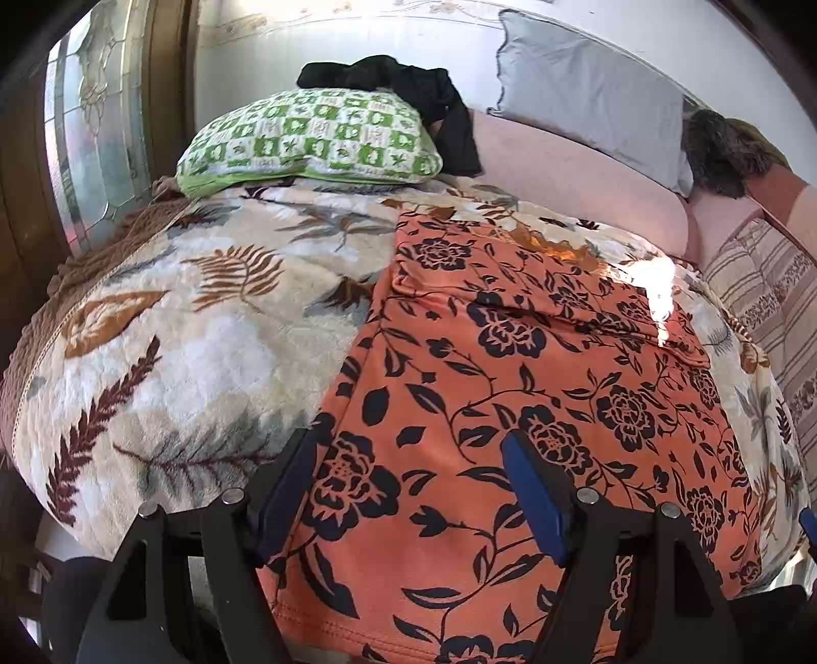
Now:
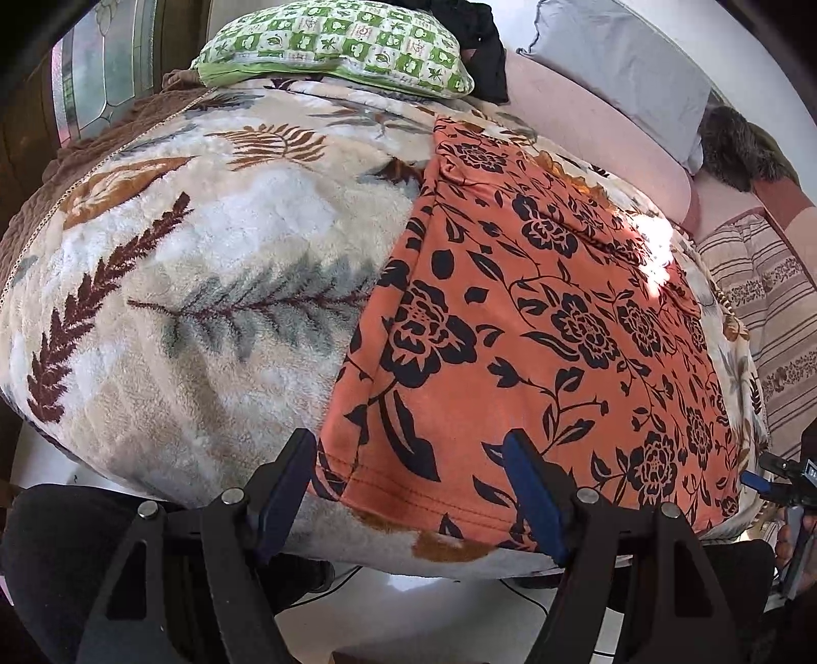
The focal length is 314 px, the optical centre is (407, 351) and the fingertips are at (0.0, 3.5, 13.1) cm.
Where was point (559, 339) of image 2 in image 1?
[507, 469]
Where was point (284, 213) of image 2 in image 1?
[230, 365]
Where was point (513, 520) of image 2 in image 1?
[436, 652]
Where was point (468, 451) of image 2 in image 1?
[387, 595]
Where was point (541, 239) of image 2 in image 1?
[501, 345]
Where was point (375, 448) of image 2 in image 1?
[293, 591]
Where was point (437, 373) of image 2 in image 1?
[355, 527]
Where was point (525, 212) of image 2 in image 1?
[480, 317]
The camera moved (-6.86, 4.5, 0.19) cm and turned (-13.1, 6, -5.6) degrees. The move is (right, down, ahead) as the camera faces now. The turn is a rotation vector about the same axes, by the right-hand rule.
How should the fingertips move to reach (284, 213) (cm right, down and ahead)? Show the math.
In image 1: (230, 365)
Lens distortion: too large to triangulate
Estimated depth ≈ 18.9 cm
Right of the camera ≈ -8.4 cm
Down from the camera ≈ -9.5 cm
From the fingertips = (right, down, depth) − fingertips = (-8.4, -9.5, 18.9) − (0.0, 3.5, 13.1) = (-8.4, -13.0, 5.8) cm
Would the fingertips close on that exact spot? no
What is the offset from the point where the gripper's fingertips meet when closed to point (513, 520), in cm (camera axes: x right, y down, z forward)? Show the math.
In image 1: (436, 652)
Lens distortion: too large to triangulate
Estimated depth ≈ 14.2 cm
Right of the camera ≈ 5.6 cm
Down from the camera ≈ 8.9 cm
From the fingertips = (right, down, depth) − fingertips = (5.6, 8.9, 14.2) − (0.0, 3.5, 13.1) = (5.6, 5.4, 1.1) cm
Would the fingertips close on that exact spot? no
